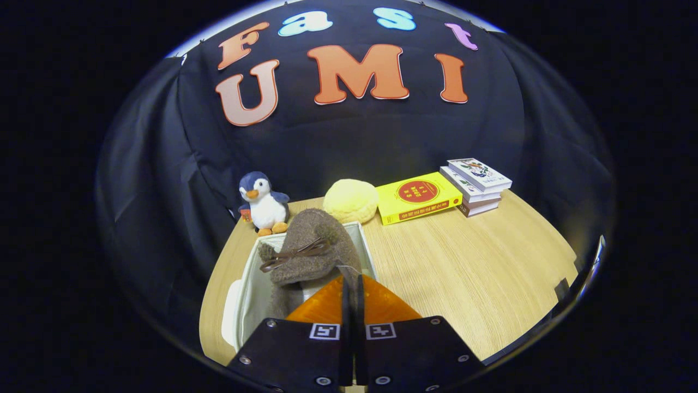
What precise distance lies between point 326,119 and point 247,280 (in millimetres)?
629

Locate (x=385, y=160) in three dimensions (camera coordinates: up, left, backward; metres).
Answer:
(0.204, -0.128, -0.710)

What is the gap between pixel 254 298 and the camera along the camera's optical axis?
0.196m

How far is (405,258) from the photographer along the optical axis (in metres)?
0.389

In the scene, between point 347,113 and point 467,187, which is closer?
point 467,187

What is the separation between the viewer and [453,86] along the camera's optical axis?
51.9cm

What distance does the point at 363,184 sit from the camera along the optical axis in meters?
0.515

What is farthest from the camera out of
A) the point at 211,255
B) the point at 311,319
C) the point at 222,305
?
the point at 211,255

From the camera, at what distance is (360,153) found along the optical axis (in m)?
0.686

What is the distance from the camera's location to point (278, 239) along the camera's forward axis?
278 mm

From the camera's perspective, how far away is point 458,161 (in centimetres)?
64.0

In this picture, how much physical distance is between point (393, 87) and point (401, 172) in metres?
0.413

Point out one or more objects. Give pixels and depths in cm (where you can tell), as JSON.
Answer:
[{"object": "grey-brown felt shoe", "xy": [313, 254]}, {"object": "white storage box", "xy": [248, 284], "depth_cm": 20.1}, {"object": "plush penguin", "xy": [263, 203], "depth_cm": 46.8}, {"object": "wooden table", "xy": [463, 267], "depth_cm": 33.3}, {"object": "yellow round cushion", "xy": [350, 200], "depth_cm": 46.7}]

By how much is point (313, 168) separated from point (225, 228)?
0.599 m

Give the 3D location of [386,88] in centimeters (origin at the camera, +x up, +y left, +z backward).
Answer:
(49.5, -12.0, -53.0)

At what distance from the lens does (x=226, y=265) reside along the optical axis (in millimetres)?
398

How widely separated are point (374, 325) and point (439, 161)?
815 millimetres

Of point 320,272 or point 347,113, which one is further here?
point 347,113
